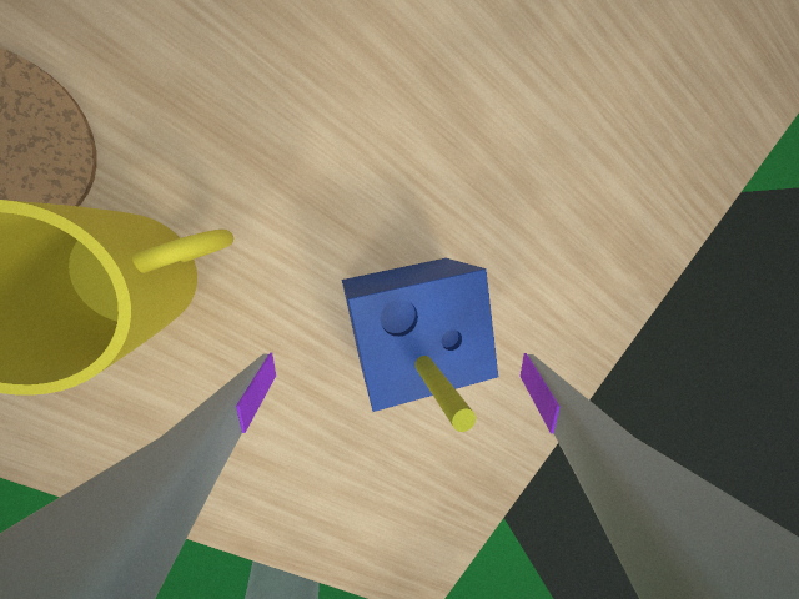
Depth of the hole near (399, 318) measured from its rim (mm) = 7 mm
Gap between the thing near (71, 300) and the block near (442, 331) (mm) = 70 mm
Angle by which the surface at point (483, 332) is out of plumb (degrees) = 90 degrees
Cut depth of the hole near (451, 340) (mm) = 6 mm
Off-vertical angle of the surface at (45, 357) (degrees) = 0 degrees
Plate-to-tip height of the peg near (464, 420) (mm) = 64 mm
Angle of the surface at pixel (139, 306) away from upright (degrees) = 0 degrees
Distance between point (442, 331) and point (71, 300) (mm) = 235 mm
